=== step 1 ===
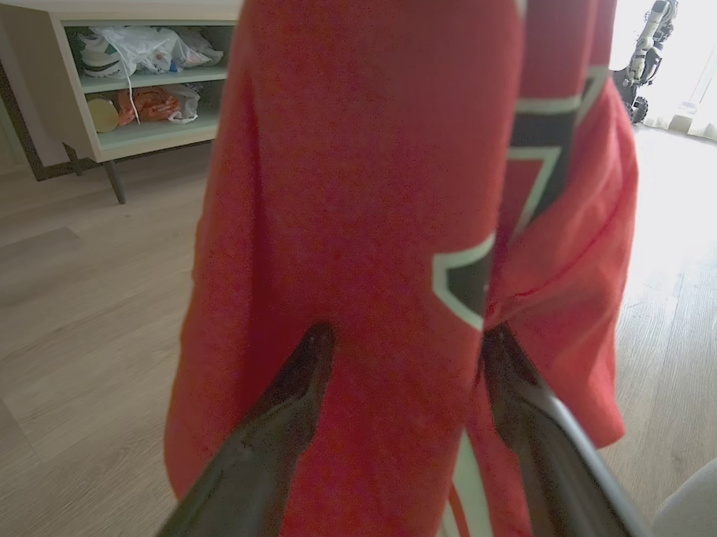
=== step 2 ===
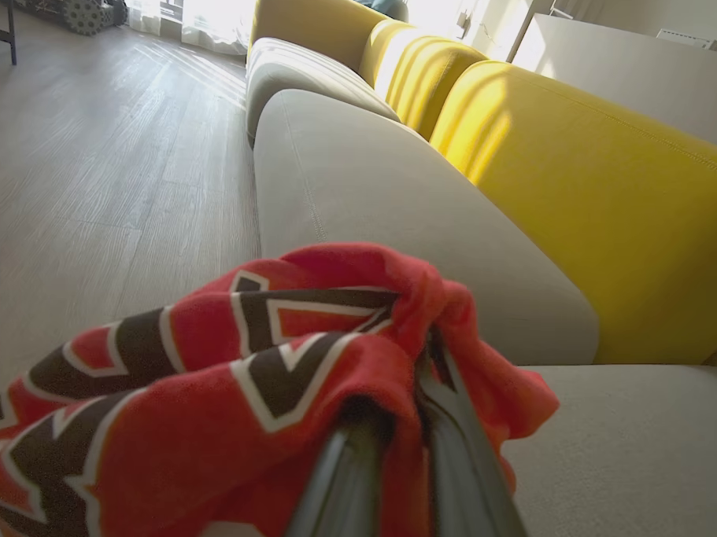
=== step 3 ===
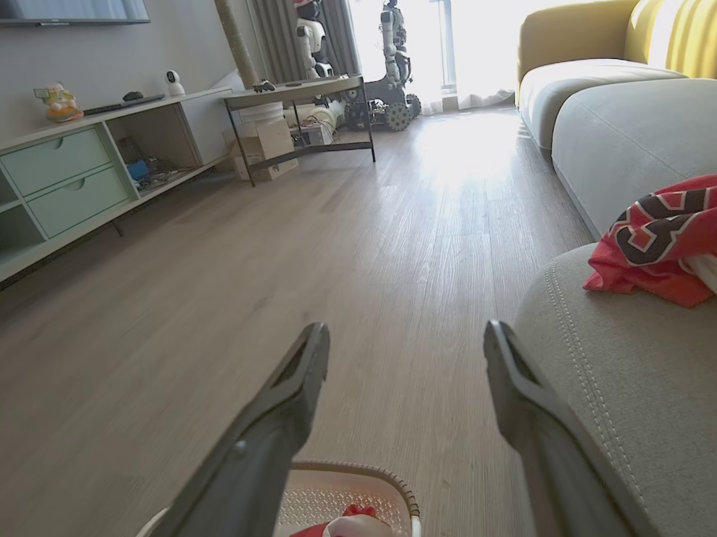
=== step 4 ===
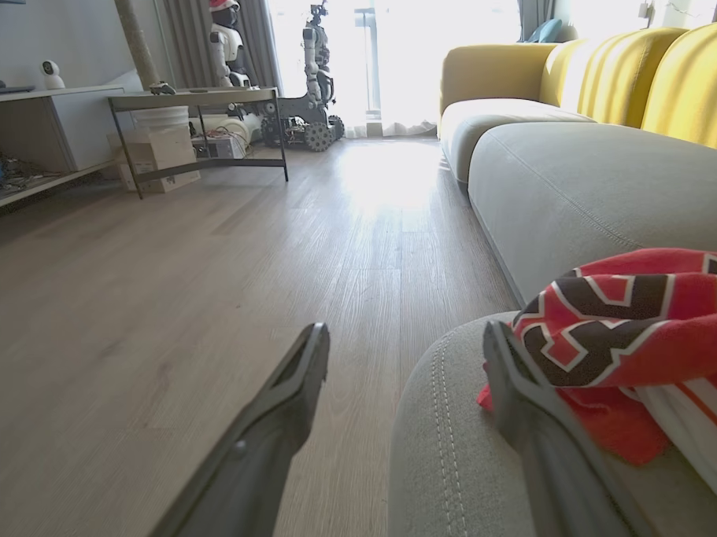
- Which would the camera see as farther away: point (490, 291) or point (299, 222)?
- Depth comparison of point (490, 291) and point (299, 222): the farther is point (299, 222).
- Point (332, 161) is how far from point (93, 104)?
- The distance of point (93, 104) from point (332, 161) is about 51.0 inches.
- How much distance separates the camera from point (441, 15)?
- The distance from the camera to point (441, 15) is 126.7 inches.
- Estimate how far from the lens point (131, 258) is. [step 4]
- Point (131, 258) lies at roughly 56.6 inches from the camera.
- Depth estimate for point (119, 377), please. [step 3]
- The depth of point (119, 377) is 39.7 inches.
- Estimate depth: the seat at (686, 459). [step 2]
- The z-distance from the camera to the seat at (686, 459) is 15.1 inches.
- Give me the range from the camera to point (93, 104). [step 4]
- As far as I can tell, point (93, 104) is 77.5 inches from the camera.
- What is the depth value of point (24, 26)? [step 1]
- The depth of point (24, 26) is 43.5 inches.
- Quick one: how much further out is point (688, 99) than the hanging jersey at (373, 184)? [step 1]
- The additional distance from the camera to point (688, 99), beyond the hanging jersey at (373, 184), is 104.7 inches.
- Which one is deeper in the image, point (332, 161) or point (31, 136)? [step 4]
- Comparing how far point (31, 136) and point (332, 161) are from the camera, the farther is point (332, 161).
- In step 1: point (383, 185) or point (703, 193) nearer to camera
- Looking at point (383, 185) and point (703, 193), the camera sits closer to point (383, 185).
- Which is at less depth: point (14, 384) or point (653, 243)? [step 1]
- Between point (653, 243) and point (14, 384), the nearer to the camera turns out to be point (14, 384).
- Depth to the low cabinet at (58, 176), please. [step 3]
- The low cabinet at (58, 176) has a depth from the camera of 60.6 inches.
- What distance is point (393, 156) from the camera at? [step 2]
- The depth of point (393, 156) is 37.9 inches.
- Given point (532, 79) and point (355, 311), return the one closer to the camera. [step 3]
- Checking point (532, 79) against point (355, 311), the one with less depth is point (355, 311).
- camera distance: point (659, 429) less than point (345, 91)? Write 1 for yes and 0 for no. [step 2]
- 1
